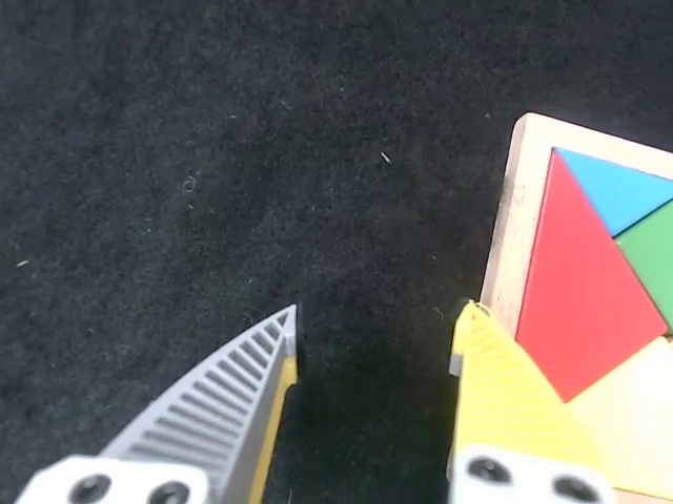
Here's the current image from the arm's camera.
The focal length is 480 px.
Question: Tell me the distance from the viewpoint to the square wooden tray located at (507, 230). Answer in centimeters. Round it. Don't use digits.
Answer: fifteen centimetres

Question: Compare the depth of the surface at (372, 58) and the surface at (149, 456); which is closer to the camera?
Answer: the surface at (149, 456)

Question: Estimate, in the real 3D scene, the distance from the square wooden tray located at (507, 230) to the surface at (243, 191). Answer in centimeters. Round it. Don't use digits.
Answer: nine centimetres

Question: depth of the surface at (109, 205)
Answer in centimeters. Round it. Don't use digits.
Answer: fifteen centimetres

